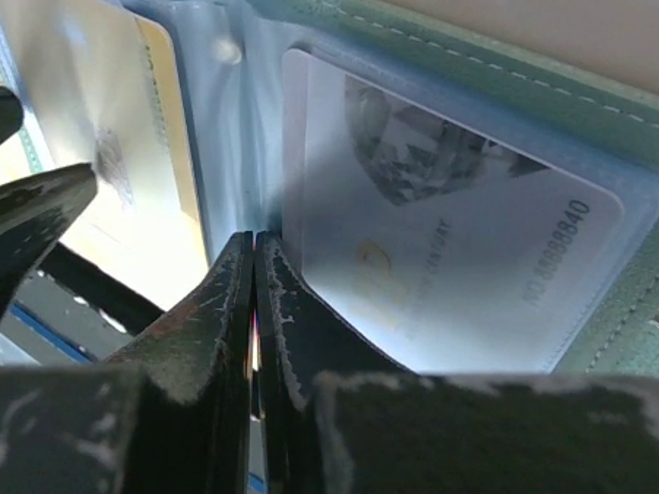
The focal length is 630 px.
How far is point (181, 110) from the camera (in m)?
0.12
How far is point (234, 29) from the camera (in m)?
0.11
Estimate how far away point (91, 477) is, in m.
0.03
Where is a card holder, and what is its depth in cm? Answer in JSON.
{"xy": [640, 148], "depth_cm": 8.0}
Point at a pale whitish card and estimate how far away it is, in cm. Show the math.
Pixel: (447, 236)
Endpoints: (287, 172), (585, 317)
Size in pixels = sqrt((585 - 287)**2 + (317 - 172)**2) = 331 px
Physical size ~ 5.5 cm
Depth = focal length * physical size / size in pixels = 630 * 5.5 / 331 = 10.5 cm
